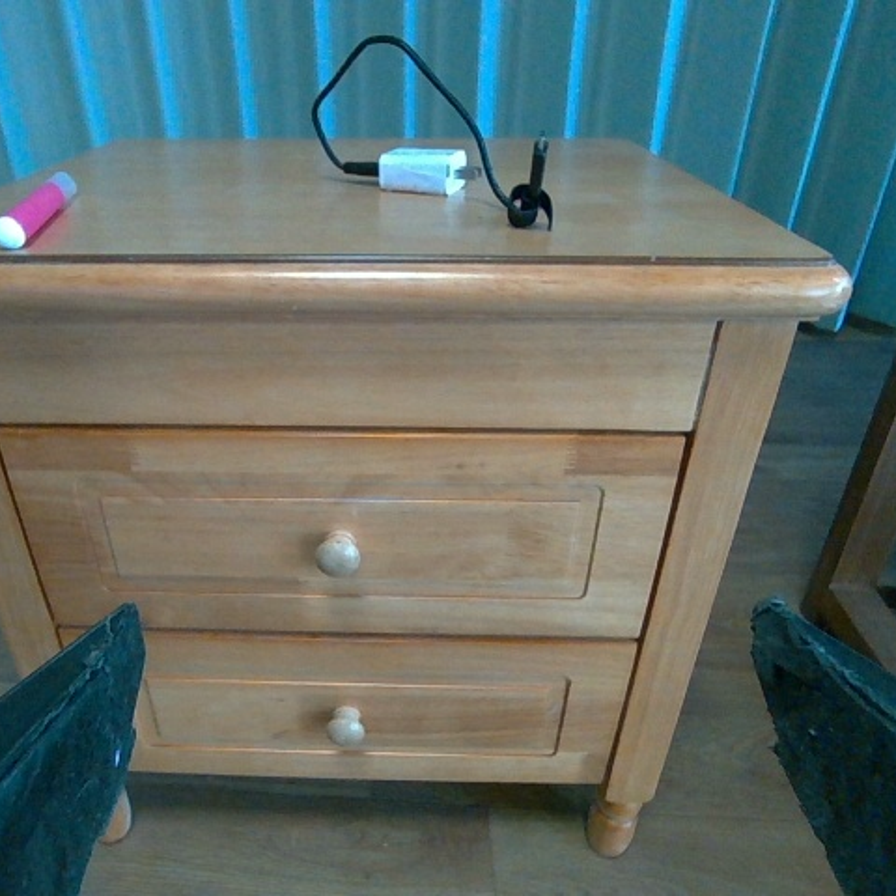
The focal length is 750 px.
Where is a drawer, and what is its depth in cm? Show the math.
Position in the image: (336, 531)
Opposite edges: (25, 527), (661, 537)
Size in pixels = √((661 − 25)² + (537 − 527)²) = 636 px
Real size ≈ 36.7 cm
Distance from the camera = focal length × real size ÷ size in pixels = 750 × 36.7 ÷ 636 = 43.3 cm
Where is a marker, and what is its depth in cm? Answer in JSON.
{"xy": [34, 210], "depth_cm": 38.3}
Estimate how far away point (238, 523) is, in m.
0.424
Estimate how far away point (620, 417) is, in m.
0.380
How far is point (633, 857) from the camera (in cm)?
61.0
